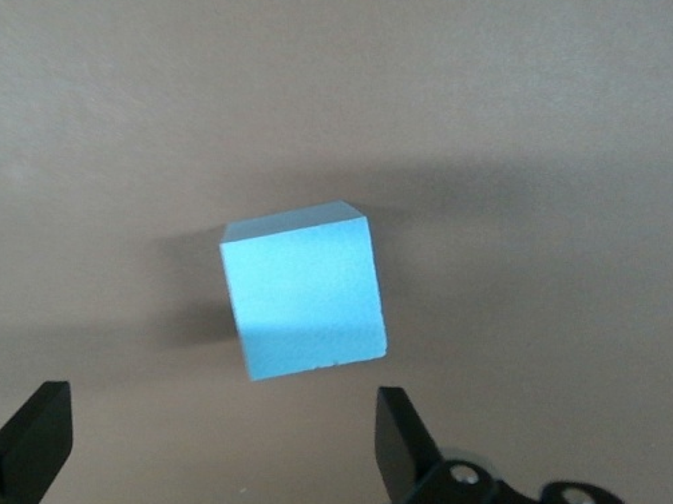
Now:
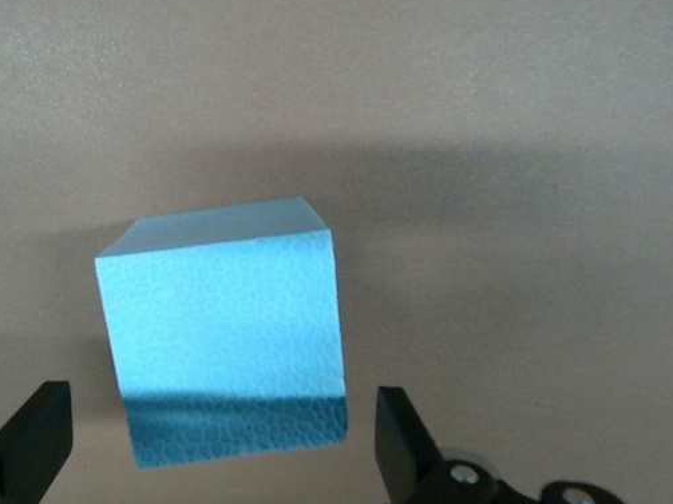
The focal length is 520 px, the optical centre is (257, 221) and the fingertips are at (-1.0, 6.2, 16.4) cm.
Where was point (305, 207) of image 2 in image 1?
[346, 206]
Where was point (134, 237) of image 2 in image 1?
[235, 232]
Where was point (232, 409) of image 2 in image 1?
[311, 337]
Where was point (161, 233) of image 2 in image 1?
[252, 229]
